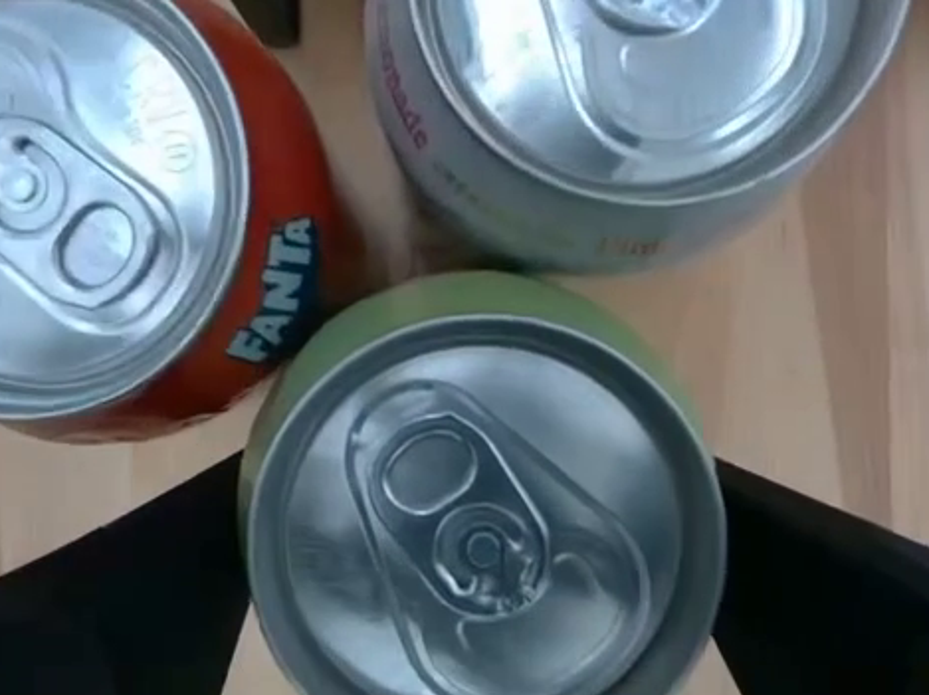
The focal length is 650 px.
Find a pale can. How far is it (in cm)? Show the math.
Position in the image: (656, 119)
Endpoints: (387, 136), (830, 136)
Span in the image = 830 − 387 = 443 px
Actual span ≈ 5.6 cm
Distance = focal length × actual span / span in the image = 650 × 5.6 / 443 = 8.2 cm
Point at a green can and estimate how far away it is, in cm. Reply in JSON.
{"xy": [478, 497], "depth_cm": 7.7}
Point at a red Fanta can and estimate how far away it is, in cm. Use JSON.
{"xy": [24, 198], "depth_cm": 6.8}
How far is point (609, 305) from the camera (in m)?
0.189
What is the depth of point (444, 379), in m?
0.076
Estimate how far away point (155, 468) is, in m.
0.193
